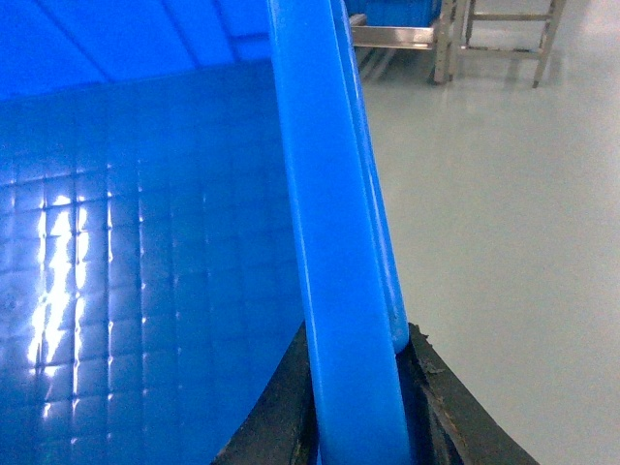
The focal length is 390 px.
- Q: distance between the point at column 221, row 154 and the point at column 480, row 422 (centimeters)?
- 23.1 cm
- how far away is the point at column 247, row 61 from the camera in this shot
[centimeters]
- 26.5 cm
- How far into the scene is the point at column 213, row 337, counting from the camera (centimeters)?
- 22.9 cm
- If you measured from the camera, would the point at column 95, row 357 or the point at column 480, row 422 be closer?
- the point at column 480, row 422
